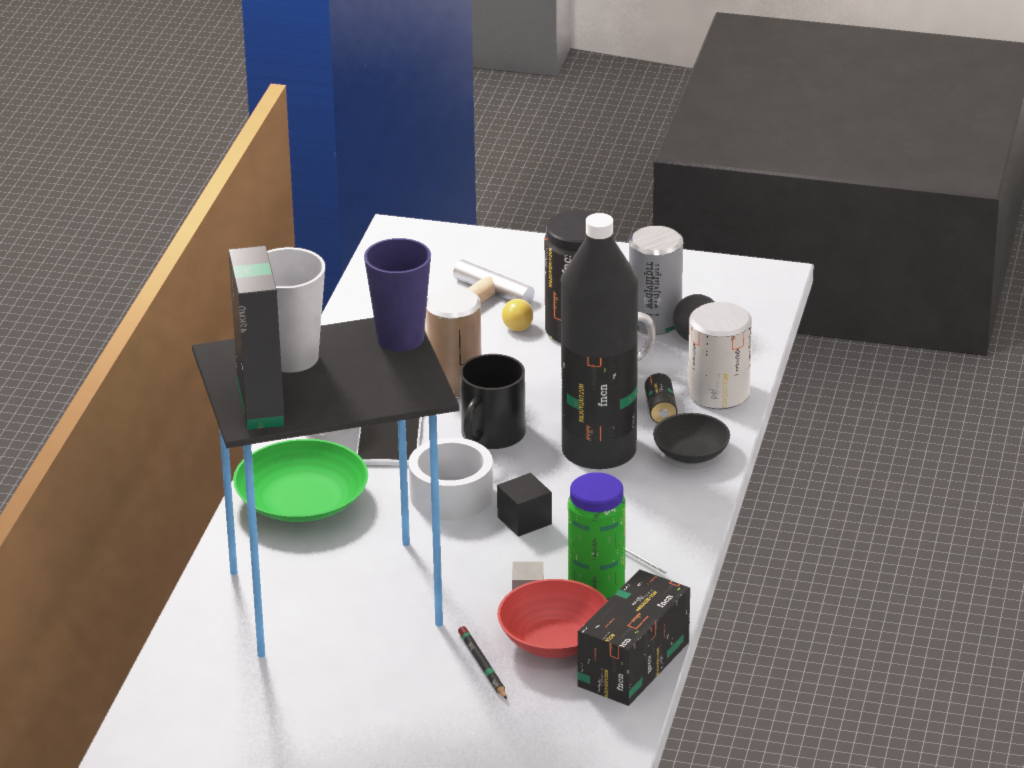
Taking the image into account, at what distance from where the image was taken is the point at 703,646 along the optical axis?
5124 mm

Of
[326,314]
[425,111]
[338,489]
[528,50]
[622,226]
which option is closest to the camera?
[338,489]

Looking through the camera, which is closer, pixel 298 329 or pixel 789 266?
pixel 298 329

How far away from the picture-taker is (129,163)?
6.37 m

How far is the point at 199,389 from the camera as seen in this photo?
416.1 cm

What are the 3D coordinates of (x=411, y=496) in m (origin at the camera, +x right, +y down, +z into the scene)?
(-0.115, 0.129, 3.883)

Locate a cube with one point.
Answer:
(524, 504)

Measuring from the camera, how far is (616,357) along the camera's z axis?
3859 millimetres

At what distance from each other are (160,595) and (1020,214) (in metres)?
2.53

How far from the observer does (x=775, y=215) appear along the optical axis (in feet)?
18.78

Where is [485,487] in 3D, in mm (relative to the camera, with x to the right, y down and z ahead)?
(-30, 118, 3861)

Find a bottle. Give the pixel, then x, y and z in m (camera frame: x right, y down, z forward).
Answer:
[599, 351], at (0.099, -0.037, 3.850)

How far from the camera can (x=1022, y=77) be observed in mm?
5948

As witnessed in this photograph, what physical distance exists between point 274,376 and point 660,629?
0.50 meters

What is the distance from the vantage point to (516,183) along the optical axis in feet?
20.64

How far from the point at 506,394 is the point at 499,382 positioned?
76 mm

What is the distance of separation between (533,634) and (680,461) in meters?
0.36

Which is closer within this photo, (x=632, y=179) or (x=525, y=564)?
(x=525, y=564)

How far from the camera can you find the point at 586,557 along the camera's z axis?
3694mm
